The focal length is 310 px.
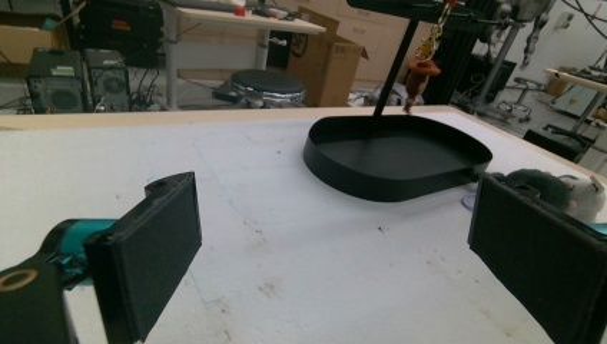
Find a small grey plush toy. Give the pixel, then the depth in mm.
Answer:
(544,187), 339 mm

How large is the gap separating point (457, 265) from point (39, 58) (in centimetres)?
173.7

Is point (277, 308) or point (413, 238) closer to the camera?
point (277, 308)

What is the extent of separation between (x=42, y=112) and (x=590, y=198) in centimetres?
163.2

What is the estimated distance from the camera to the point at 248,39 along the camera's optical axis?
2152mm

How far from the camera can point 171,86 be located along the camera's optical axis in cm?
177.0

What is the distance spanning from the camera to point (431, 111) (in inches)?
28.00

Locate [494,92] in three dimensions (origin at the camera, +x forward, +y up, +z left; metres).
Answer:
(3.599, 0.927, -2.225)

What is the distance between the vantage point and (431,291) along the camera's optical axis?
0.241 m

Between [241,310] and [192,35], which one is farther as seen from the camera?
[192,35]

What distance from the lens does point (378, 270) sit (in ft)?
0.817

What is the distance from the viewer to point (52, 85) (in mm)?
1181

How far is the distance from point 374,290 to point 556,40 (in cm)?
457.6

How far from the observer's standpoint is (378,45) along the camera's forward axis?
2.951 m

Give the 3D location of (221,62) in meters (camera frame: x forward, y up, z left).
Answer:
(2.046, 0.723, 0.545)

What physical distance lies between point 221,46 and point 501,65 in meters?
3.195

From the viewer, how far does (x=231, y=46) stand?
2044 mm

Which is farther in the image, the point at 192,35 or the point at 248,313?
the point at 192,35
